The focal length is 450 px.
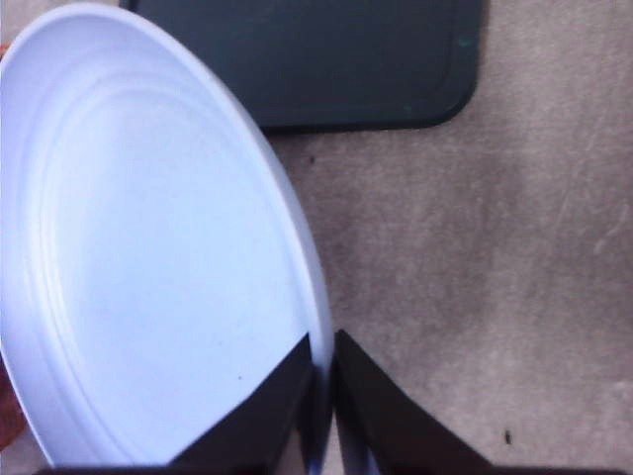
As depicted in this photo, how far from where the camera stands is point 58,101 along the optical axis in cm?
17.6

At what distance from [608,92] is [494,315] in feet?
0.356

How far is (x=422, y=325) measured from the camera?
0.209m

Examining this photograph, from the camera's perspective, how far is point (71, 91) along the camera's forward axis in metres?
0.171

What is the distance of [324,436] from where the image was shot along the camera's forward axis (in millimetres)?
103

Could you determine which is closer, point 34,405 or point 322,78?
point 34,405

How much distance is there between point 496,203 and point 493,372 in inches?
2.94

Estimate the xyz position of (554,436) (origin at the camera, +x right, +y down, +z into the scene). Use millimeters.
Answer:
(91, 80, 179)

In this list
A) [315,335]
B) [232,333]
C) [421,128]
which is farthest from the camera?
[421,128]

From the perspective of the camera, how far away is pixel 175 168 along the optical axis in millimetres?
154

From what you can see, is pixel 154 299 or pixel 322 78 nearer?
pixel 154 299

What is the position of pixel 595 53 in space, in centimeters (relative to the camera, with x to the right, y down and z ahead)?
(12.1, -8.1, 20.0)

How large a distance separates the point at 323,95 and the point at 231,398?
16.6 cm

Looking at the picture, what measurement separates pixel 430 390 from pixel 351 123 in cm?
13.8

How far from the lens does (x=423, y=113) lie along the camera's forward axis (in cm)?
22.1

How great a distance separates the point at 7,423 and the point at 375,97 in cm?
30.1

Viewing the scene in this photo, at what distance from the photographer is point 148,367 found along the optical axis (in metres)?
0.190

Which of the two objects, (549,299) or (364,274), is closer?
(549,299)

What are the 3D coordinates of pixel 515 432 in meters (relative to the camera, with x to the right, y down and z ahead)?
(0.078, 0.081, 0.185)

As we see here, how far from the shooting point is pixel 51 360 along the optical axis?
0.215 meters

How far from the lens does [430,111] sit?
219 mm

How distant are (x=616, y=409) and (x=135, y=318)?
0.643 ft

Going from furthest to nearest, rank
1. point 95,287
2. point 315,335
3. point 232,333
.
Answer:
point 95,287, point 232,333, point 315,335
